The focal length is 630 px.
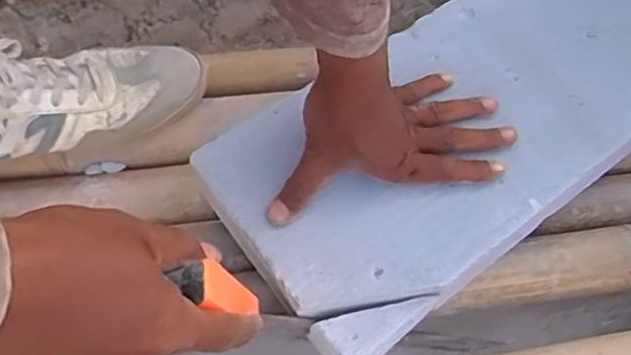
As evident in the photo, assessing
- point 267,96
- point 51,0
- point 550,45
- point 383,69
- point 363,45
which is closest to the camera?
point 363,45

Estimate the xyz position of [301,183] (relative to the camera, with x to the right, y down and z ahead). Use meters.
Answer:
(-0.009, 0.004, 0.456)

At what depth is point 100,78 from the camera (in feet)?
1.853

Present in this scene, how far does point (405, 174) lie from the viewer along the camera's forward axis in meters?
0.463

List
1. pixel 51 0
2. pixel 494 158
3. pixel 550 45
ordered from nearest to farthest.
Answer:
pixel 494 158 < pixel 550 45 < pixel 51 0

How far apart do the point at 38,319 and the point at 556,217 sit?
441 millimetres

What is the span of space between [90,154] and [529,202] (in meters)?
0.384

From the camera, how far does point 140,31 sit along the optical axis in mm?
930

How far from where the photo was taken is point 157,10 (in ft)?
2.978

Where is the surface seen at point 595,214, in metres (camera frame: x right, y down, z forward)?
(0.259, 0.034, 0.564)

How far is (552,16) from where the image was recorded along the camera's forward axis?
0.551 meters

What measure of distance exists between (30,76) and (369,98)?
286 mm

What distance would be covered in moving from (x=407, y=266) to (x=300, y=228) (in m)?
0.083

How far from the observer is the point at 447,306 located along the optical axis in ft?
1.741

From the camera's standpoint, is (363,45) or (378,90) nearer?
(363,45)

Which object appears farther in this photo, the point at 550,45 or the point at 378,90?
the point at 550,45

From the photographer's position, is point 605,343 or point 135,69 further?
point 135,69

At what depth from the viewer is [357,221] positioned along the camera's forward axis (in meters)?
0.474

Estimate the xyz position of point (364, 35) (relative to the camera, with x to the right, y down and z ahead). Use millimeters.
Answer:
(30, -86, 378)

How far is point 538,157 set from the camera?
0.492m

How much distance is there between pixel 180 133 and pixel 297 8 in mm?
253

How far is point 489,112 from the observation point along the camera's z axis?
0.498m

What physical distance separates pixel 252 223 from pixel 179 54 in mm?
204
